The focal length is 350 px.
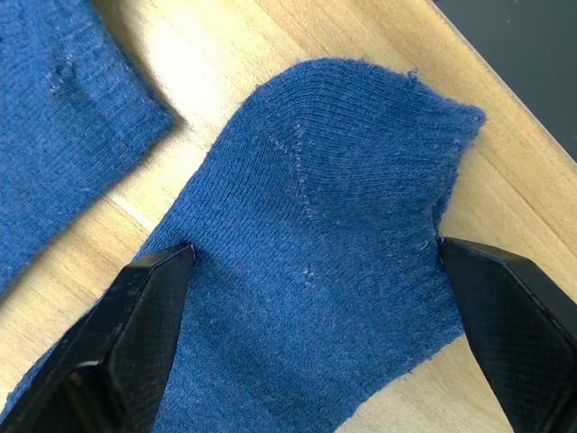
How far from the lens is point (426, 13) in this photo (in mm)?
98

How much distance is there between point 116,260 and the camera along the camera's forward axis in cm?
11.2

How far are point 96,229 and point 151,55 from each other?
5.5cm

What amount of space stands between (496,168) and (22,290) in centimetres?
15.5

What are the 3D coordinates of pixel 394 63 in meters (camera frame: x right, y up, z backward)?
(0.030, 0.043, -0.100)

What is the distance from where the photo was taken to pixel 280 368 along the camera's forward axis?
0.109 meters

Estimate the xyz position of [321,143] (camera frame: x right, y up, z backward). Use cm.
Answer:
(0.9, 1.9, -9.3)

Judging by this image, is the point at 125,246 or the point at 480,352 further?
the point at 125,246

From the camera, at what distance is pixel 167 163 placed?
0.348ft

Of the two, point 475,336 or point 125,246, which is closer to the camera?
point 475,336

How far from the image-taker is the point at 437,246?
9.7cm

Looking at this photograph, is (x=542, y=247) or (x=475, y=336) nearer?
(x=475, y=336)

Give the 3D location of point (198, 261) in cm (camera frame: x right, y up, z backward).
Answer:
(-2.6, -1.3, -10.0)

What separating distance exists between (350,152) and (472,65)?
4.6 cm

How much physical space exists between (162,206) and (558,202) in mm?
124

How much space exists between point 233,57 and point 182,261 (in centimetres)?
5.8

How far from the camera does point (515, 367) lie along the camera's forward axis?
0.232 ft

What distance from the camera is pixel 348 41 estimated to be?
0.100 meters

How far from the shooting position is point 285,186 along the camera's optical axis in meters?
0.097

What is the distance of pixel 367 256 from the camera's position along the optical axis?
10.3 centimetres
